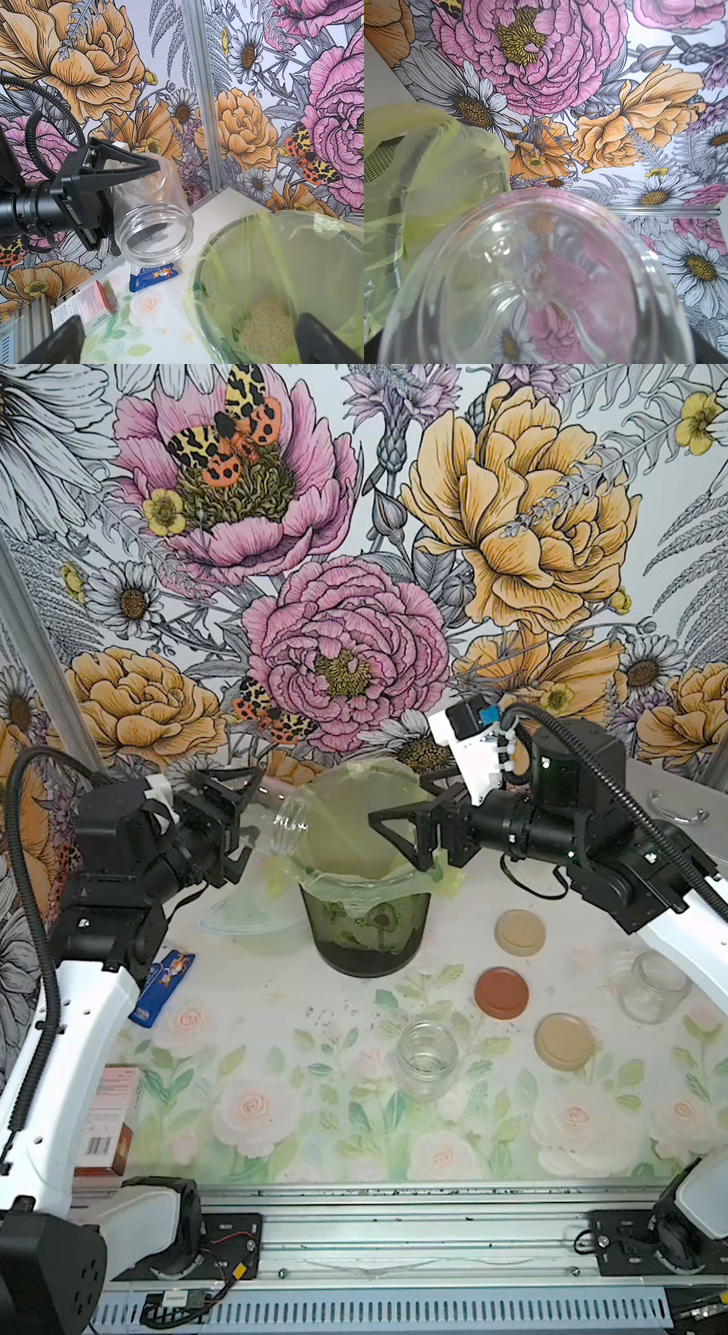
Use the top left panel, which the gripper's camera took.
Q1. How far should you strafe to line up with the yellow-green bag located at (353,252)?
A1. Right by 21.3 cm

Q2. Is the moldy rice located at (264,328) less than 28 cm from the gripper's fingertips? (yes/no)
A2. No

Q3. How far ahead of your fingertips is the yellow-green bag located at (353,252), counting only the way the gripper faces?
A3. About 16.2 cm

